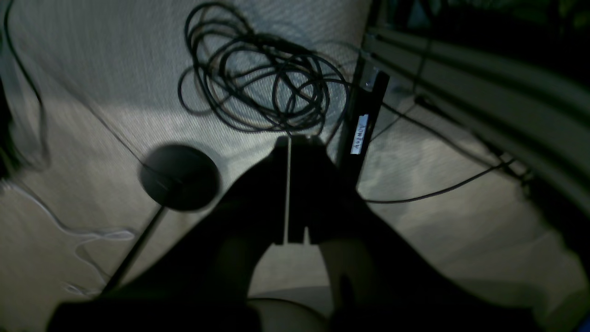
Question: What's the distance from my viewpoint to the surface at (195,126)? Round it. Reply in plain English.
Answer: The surface at (195,126) sits 22 centimetres from the camera.

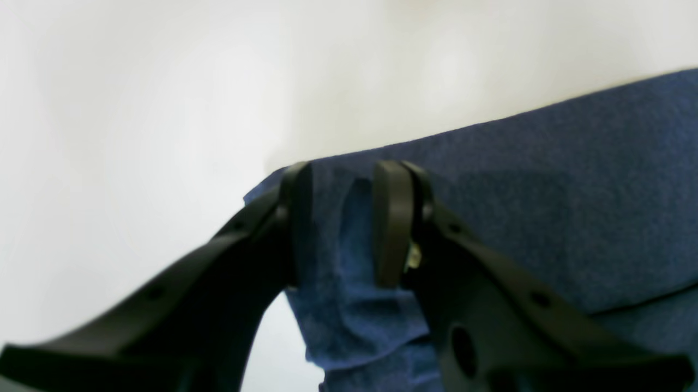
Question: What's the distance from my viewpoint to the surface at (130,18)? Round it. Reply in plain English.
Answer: The surface at (130,18) sits 16 centimetres from the camera.

